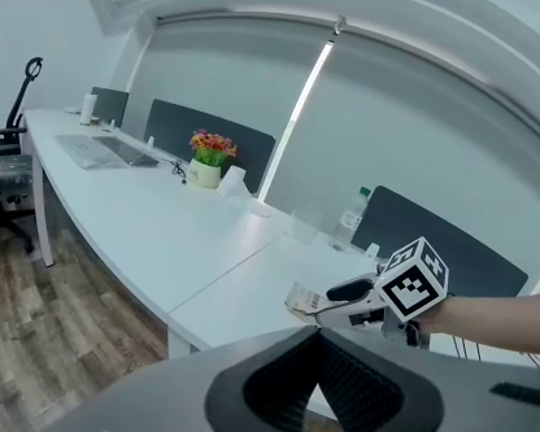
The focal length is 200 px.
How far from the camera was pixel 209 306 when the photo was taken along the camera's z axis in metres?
0.247

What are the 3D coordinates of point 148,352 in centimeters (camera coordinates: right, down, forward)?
(-58.4, 59.2, 74.0)

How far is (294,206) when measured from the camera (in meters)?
1.039

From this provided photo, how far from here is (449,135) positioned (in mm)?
650

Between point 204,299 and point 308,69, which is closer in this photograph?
point 204,299

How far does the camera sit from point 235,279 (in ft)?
1.039

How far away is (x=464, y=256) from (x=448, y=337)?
36.5 cm

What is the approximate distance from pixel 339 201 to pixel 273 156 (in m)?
0.432

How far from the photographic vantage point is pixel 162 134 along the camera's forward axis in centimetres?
95.6

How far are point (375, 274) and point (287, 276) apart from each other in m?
0.169

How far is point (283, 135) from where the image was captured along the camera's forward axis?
101.6 centimetres

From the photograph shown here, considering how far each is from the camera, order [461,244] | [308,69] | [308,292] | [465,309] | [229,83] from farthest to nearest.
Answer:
[229,83]
[308,69]
[461,244]
[308,292]
[465,309]

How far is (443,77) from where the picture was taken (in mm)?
618

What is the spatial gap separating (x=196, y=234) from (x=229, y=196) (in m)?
0.292

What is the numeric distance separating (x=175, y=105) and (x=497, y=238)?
174.9 centimetres

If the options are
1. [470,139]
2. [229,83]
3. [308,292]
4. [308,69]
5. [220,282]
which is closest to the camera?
[220,282]

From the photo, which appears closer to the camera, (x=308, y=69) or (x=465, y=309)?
(x=465, y=309)

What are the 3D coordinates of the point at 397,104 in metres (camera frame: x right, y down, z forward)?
(0.577, -0.556, 0.745)

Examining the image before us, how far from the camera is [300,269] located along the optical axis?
0.413 m

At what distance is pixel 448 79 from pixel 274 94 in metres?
0.910

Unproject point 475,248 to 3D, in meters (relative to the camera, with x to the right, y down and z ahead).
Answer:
(0.720, 0.104, 0.450)

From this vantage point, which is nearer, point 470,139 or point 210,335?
point 210,335

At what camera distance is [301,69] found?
0.927 metres
